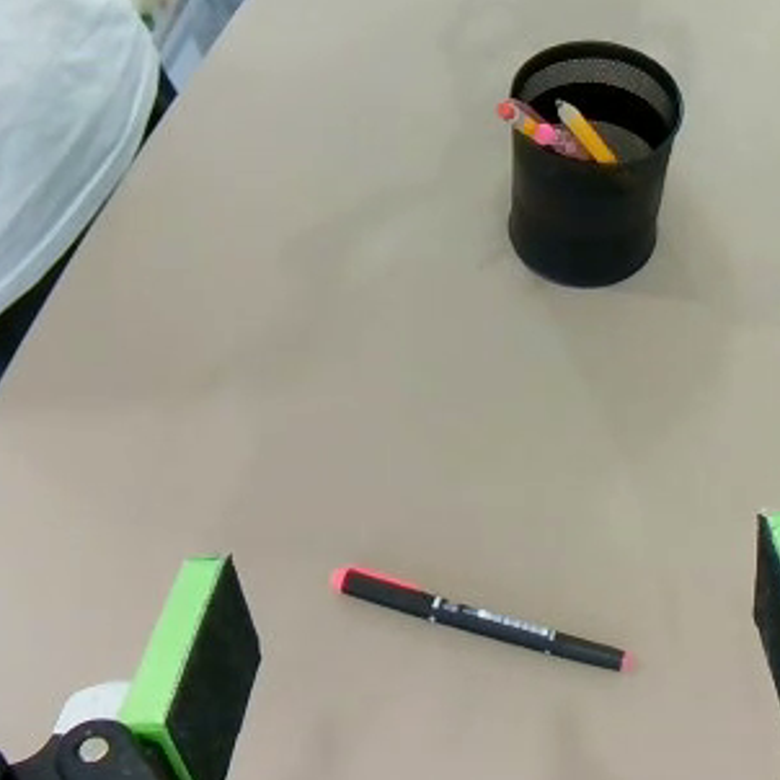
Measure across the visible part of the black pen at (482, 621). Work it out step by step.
Physical span: about 13.9 cm
Edges: (334, 575), (632, 668)
Apparent span = sqrt((632 - 334)^2 + (668 - 575)^2) = 312 px
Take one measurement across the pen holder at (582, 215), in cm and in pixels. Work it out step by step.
Physical span: about 12.6 cm
Edges: (593, 285), (597, 43)
Apparent span = sqrt((597 - 593)^2 + (285 - 43)^2) = 242 px
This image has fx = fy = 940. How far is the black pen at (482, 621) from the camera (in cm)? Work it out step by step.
Distance = focal length * physical span / apparent span = 940 * 13.9 / 312 = 41.9 cm
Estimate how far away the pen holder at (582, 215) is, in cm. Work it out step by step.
Distance = focal length * physical span / apparent span = 940 * 12.6 / 242 = 48.9 cm
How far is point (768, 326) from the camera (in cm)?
48.1
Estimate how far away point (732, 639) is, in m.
0.394
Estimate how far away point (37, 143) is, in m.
0.610
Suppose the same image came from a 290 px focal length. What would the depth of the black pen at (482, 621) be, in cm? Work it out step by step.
Distance = focal length * physical span / apparent span = 290 * 13.9 / 312 = 12.9 cm
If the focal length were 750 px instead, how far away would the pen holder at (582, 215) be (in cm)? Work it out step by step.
Distance = focal length * physical span / apparent span = 750 * 12.6 / 242 = 39.0 cm
